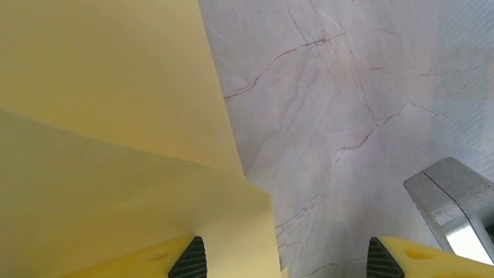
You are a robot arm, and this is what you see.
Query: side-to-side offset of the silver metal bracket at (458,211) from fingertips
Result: Should be 5.6 centimeters to the right.
